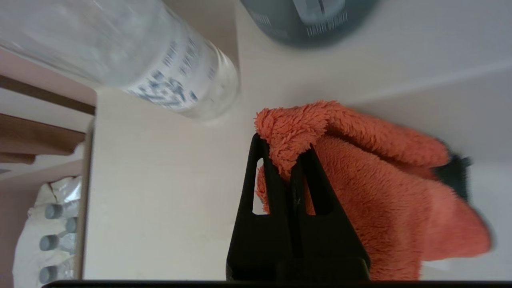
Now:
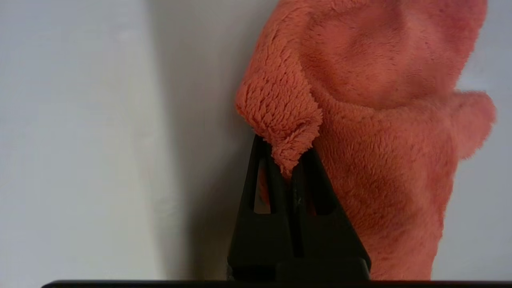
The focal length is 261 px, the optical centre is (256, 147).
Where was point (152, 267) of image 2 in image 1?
out of view
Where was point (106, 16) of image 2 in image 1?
[215, 230]
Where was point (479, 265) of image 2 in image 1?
out of view
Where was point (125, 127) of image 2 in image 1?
out of view
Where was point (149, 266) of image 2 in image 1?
out of view
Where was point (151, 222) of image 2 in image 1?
out of view
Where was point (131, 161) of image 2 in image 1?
out of view
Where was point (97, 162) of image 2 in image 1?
out of view
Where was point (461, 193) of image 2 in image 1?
out of view
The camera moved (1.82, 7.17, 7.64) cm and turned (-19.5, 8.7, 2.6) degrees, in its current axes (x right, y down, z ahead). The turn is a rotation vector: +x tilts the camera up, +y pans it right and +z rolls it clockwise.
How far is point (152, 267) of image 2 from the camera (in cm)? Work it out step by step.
Same point in image 1: out of view, so can't triangulate
Depth ≈ 15.7 cm
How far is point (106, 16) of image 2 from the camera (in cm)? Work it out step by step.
Same point in image 1: (215, 230)
Lens distortion: small
Corrected for the turn = (215, 230) rotated by (19.5, -8.7, -2.6) degrees = (178, 142)
Disparity in y = 142 - 16 = 126 px
Pixels from centre = 142 - 147 = -5 px
Depth = (focal length · move down - pixels from centre · move ahead) / disparity = (261 · 7.17 - (-5) · 7.64) / 126 = (1871.37 - (-38.2)) / 126 = 1909.57 / 126 = 15.2 cm
